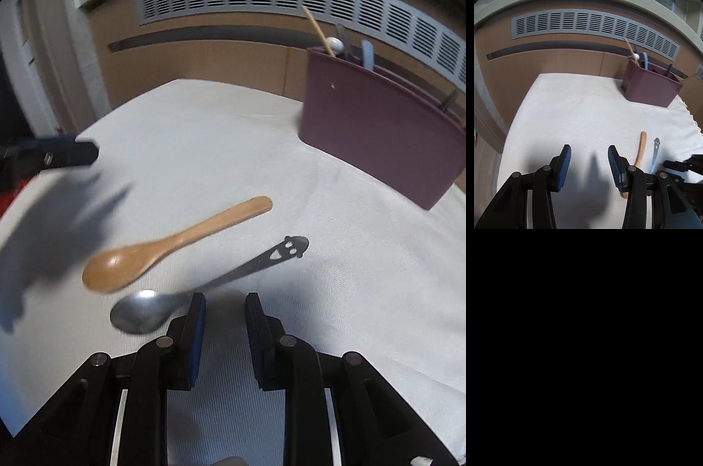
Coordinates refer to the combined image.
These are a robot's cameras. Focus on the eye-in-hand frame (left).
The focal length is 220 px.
Depth estimate for the spot at pixel (93, 143), please. In cm, please. Reply in plain English.
=> 12 cm.
Estimate the camera's range to the maroon utensil caddy at pixel (379, 133). In cm, please. Reply in plain English.
=> 16 cm, roughly.
The metal spoon at pixel (139, 315) is how far from the camera? In cm, please. Reply in plain English.
=> About 12 cm from the camera.
Determine whether the spot at pixel (109, 133) is located at a distance greater than 50 cm from the camera. Yes or no?
=> no
